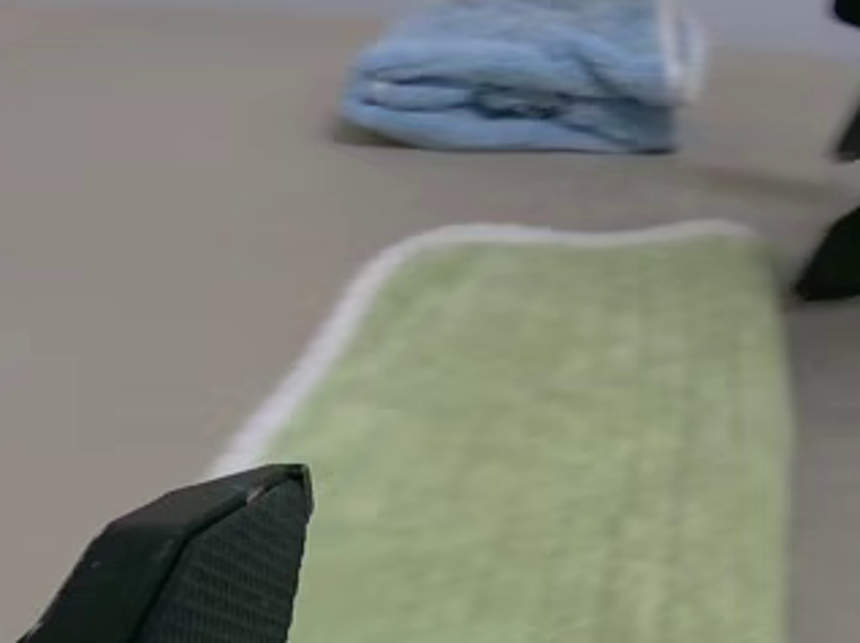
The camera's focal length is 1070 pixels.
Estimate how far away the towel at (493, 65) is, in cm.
47.1
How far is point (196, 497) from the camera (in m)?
0.087
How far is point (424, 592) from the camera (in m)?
0.214
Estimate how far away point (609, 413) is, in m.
0.278
